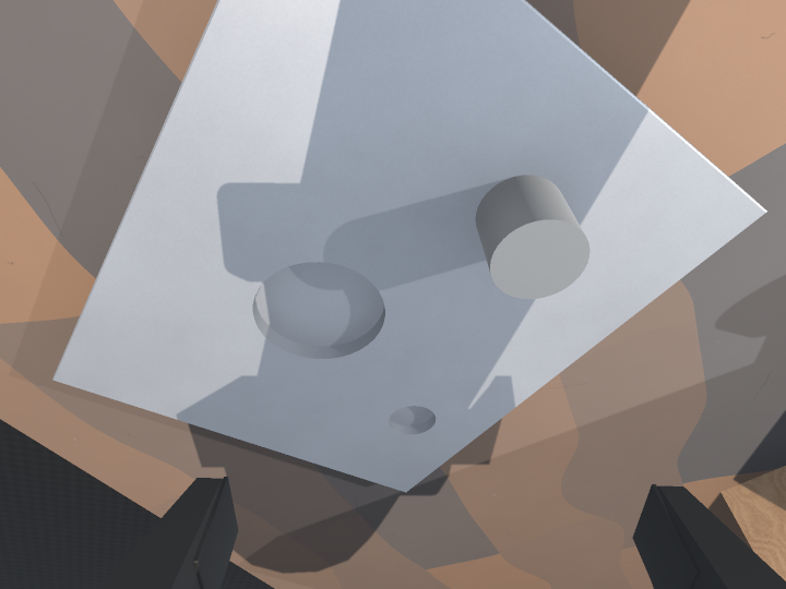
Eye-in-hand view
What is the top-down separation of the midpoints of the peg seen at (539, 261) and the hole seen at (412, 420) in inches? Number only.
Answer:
4
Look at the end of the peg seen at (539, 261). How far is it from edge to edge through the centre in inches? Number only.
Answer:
1
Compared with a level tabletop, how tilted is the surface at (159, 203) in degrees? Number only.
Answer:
0
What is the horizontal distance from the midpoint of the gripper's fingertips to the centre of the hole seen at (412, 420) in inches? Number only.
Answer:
3
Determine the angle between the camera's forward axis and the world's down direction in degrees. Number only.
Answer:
41
